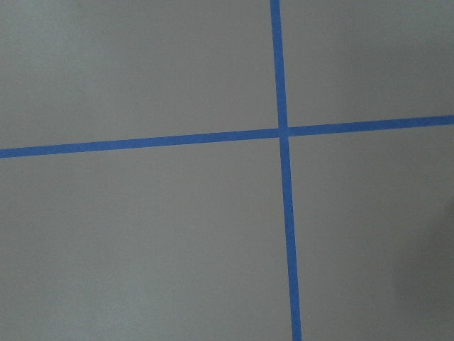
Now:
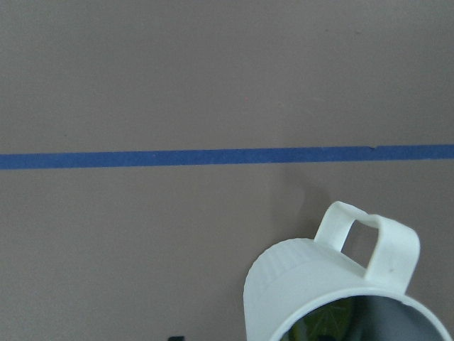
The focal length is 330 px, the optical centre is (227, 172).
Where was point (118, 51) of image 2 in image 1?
[374, 59]
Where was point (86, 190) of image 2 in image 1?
[356, 145]
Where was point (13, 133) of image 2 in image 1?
[310, 113]
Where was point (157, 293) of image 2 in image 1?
[402, 208]
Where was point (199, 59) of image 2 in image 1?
[425, 60]
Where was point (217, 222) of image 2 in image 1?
[440, 162]
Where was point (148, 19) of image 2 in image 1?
[392, 38]
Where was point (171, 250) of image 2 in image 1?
[410, 181]
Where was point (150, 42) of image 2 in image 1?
[394, 52]
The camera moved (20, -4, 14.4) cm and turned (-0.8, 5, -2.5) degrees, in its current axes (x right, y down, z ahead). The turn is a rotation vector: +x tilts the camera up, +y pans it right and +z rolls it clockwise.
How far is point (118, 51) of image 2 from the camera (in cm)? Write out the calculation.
Match in image 1: (374, 59)
Lens distortion: small
Without the rotation = (374, 59) rotated by (0.8, -5, 2.5) degrees = (346, 64)
Shift in x = 346 − 118 = 228 px
Pixels from centre = 346 − 227 = 119 px
Depth = (focal length × move right − pixels from centre × move ahead) / shift = (330 × 20 − 119 × 14.4) / 228 = (6600 − 1713.6) / 228 = 4886.4 / 228 = 21.4 cm
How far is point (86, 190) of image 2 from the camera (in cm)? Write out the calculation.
Match in image 1: (356, 145)
Lens distortion: small
Without the rotation = (356, 145) rotated by (0.8, -5, 2.5) degrees = (325, 146)
Shift in x = 325 − 86 = 239 px
Pixels from centre = 325 − 227 = 98 px
Depth = (focal length × move right − pixels from centre × move ahead) / shift = (330 × 20 − 98 × 14.4) / 239 = (6600 − 1411.2) / 239 = 5188.8 / 239 = 21.7 cm
